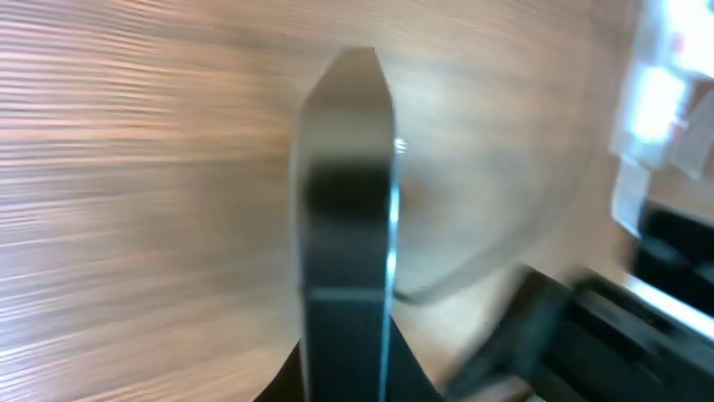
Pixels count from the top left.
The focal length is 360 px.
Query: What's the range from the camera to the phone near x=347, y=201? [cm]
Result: Looks like 5.0 cm.
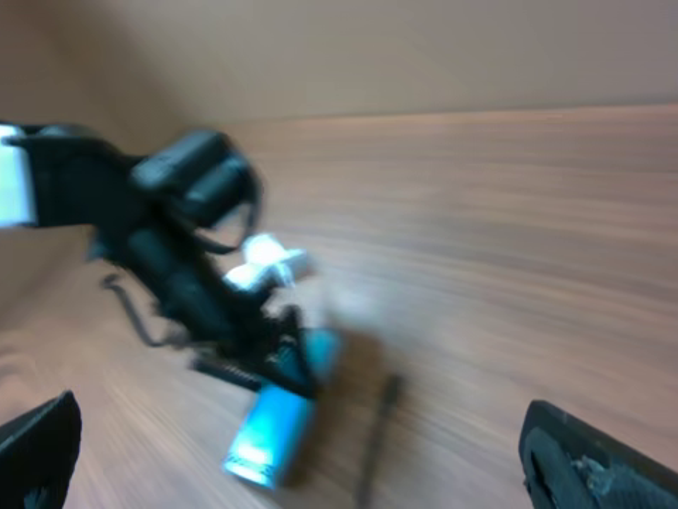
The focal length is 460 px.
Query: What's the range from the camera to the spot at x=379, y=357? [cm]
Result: Looks like 41.1 cm.
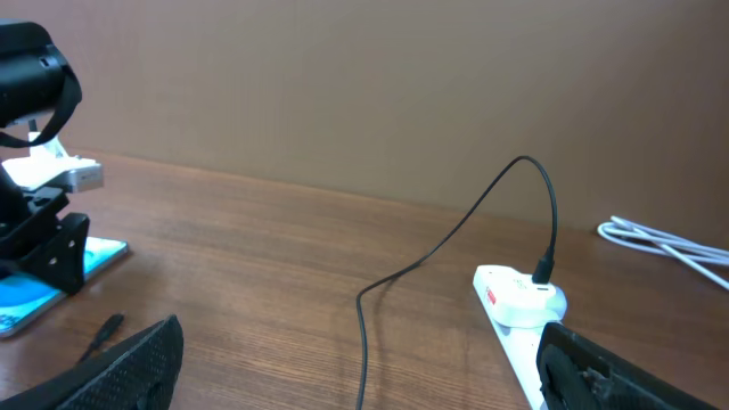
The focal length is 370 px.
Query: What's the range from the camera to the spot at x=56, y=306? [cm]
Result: Looks like 33.1 cm.
